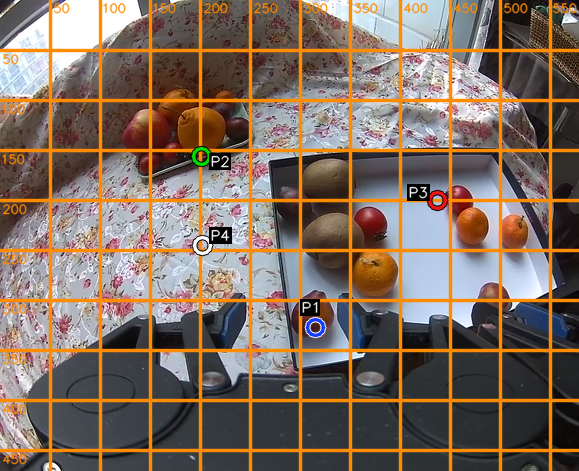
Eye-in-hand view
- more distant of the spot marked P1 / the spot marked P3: spot marked P3
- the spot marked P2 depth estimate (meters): 0.35
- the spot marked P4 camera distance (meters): 0.29
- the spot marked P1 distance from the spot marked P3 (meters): 0.22
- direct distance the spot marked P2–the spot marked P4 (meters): 0.14
